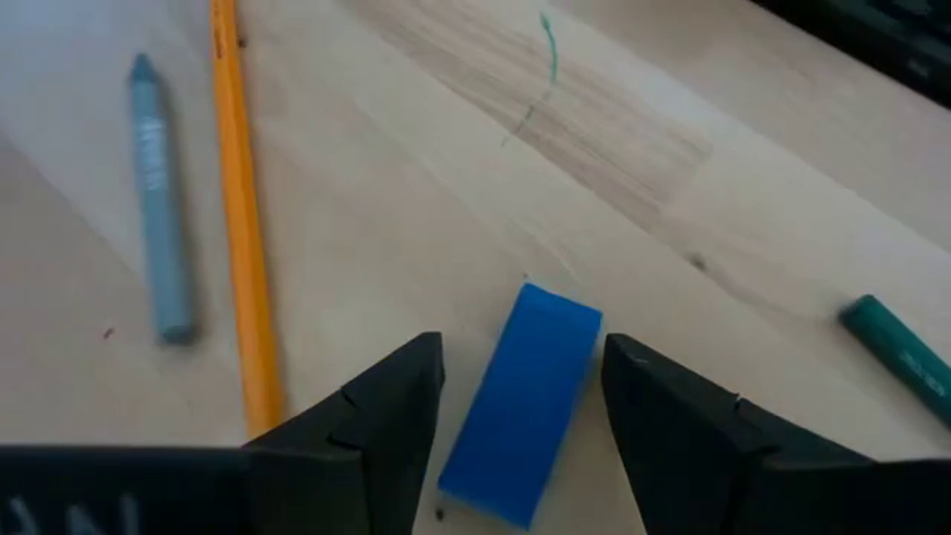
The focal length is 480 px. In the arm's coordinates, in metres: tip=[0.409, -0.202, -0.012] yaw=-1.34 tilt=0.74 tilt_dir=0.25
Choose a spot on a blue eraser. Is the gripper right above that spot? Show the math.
Blue eraser: pixel (523, 384)
Where the gripper would land: (524, 356)
Offset right in the image: about -0.002 m
Offset up in the image: about -0.008 m
Image right, in the arm's axes = (cos(yaw), sin(yaw)) = (cos(-1.34), sin(-1.34)) = (0.229, -0.973)
Image up, in the arm's axes = (-sin(yaw), cos(yaw)) = (0.973, 0.229)
Move = offset right * image right + offset up * image up = -0.002 * (0.229, -0.973) + (-0.008) * (0.973, 0.229) = (-0.008, 0.000) m
Target = tip + move = (0.409, -0.202) + (-0.008, 0.000) = (0.401, -0.202) m
Distance to move = sqrt((-0.008)^2 + 0.000^2) = 0.008 m
Lined up (within 0.02 m)? 0.008 < 0.02, so yes
